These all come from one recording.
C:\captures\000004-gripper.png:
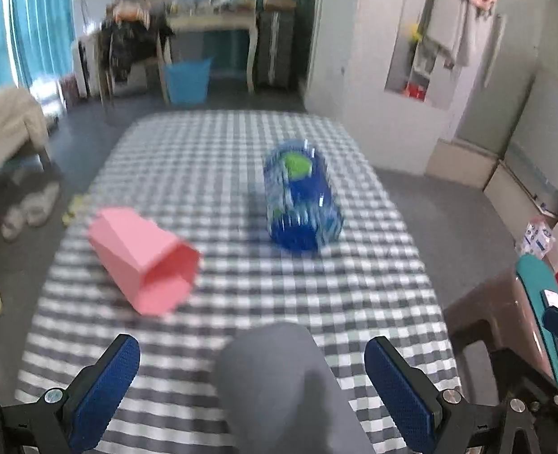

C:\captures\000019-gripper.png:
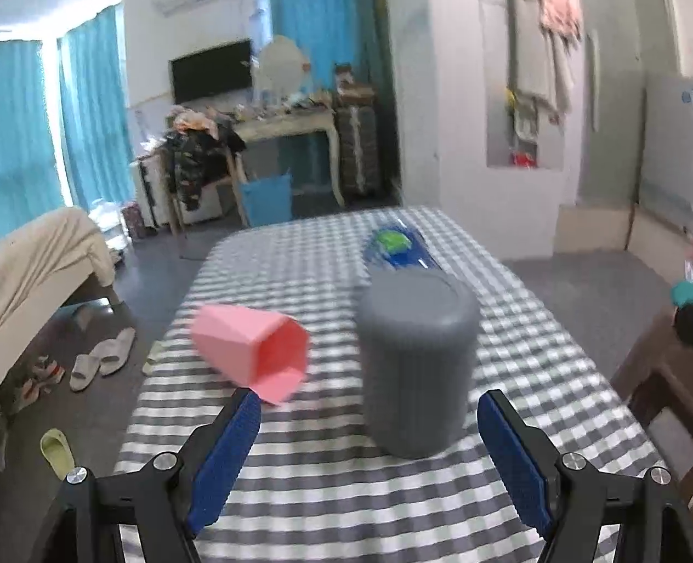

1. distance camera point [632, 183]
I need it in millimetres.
1284
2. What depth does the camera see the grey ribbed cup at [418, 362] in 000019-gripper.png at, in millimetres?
150
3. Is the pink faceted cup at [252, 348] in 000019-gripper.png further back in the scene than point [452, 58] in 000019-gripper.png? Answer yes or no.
no
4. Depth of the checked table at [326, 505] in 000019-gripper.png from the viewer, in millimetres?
165
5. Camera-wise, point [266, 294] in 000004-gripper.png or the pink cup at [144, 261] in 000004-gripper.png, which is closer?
pink cup at [144, 261] in 000004-gripper.png
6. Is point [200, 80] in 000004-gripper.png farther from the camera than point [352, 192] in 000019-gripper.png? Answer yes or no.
no
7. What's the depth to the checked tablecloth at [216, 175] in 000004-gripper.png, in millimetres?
342
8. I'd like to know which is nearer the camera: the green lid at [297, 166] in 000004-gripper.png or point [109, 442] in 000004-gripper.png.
point [109, 442] in 000004-gripper.png
